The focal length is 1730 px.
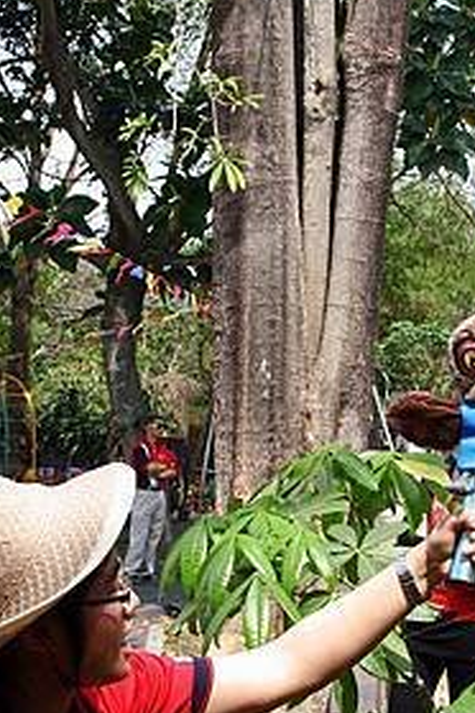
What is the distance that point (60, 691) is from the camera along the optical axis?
2131 millimetres

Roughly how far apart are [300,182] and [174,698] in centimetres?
524

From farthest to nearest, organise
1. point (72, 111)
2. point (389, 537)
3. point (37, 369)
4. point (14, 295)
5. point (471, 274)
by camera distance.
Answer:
1. point (471, 274)
2. point (37, 369)
3. point (14, 295)
4. point (72, 111)
5. point (389, 537)

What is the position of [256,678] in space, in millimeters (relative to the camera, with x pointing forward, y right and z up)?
(2509, 28, -466)

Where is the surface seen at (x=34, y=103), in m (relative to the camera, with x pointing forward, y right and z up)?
(14.64, -1.71, 2.13)

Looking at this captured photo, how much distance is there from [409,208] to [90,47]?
17906 mm

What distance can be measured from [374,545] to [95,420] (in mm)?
23862

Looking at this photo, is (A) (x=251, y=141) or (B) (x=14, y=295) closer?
(A) (x=251, y=141)

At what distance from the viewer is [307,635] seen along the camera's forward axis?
8.35ft

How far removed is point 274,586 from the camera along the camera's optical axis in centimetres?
328

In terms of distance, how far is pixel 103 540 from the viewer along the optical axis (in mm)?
2098

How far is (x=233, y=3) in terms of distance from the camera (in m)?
7.39

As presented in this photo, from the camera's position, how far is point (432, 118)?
35.9ft

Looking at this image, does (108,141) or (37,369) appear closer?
(108,141)

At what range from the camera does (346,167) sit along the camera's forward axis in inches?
296

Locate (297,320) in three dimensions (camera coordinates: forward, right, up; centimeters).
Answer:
(733, 25, 15)

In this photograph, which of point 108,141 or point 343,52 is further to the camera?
point 108,141

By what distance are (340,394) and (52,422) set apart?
64.3ft

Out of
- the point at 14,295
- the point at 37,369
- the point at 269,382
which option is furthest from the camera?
the point at 37,369

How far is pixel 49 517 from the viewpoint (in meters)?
2.09

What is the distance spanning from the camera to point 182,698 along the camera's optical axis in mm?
2439

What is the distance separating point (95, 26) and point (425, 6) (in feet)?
12.0

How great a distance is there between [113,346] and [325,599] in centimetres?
1021
